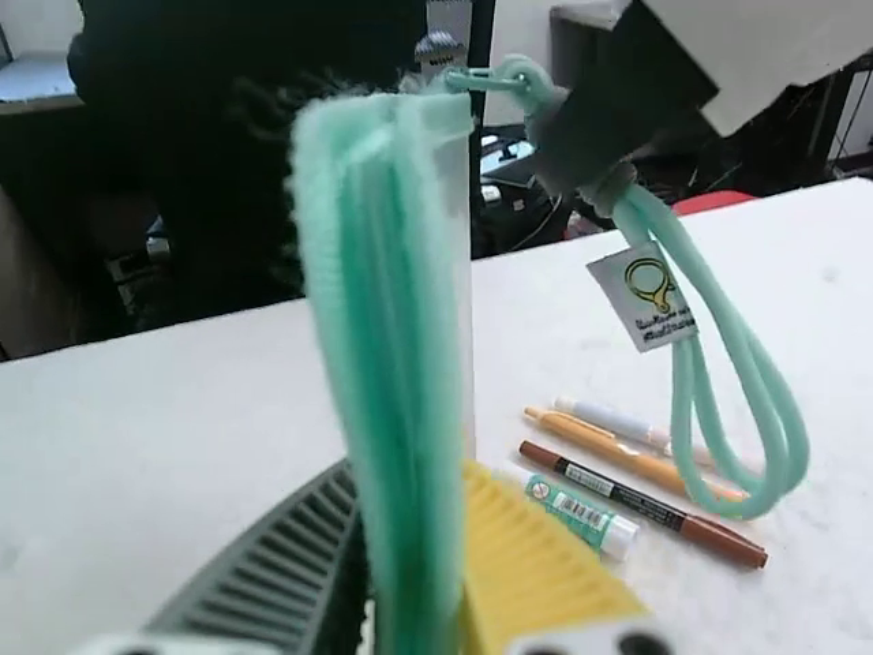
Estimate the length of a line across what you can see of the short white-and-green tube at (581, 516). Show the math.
Actual size ≈ 6.4 cm
Edges: (521, 483), (629, 544)
Apparent size = √((629 - 521)² + (544 - 483)²) = 124 px
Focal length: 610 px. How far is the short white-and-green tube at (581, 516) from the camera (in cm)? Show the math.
Distance = focal length · actual size / apparent size = 610 · 6.4 / 124 = 31.5 cm
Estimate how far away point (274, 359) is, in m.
0.466
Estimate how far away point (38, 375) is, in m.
0.461
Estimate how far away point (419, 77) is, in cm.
77.4
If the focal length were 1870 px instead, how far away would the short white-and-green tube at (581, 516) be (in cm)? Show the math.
Distance = focal length · actual size / apparent size = 1870 · 6.4 / 124 = 96.5 cm
